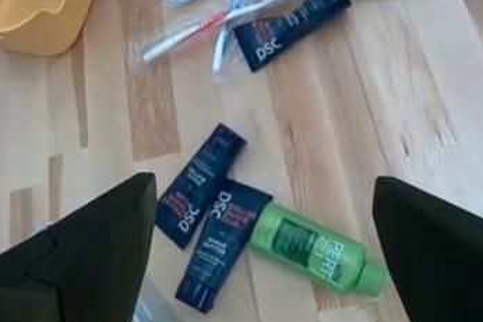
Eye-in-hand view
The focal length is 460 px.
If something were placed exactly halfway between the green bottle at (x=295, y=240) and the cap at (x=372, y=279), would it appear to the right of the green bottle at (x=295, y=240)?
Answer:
yes
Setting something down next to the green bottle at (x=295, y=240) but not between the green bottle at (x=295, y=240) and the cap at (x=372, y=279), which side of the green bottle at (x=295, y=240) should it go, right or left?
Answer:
left
